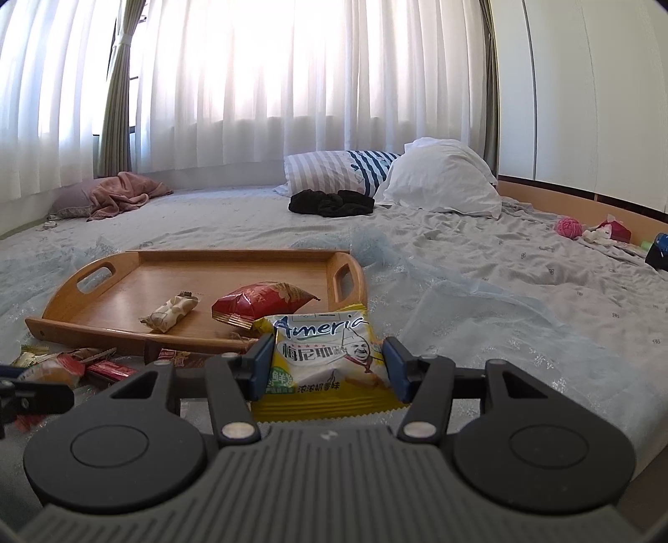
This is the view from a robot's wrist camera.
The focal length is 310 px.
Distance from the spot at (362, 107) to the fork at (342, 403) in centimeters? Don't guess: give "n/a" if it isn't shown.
n/a
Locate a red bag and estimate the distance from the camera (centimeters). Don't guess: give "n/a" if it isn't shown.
(259, 299), 26.4 centimetres
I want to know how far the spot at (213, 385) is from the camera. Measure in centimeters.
Approximately 7.6 centimetres
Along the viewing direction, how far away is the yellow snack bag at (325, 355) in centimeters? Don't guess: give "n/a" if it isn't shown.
Approximately 13.5 centimetres
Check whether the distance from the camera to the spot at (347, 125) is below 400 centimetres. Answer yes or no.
Yes
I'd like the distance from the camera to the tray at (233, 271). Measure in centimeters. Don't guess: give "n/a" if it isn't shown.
Approximately 41.1 centimetres
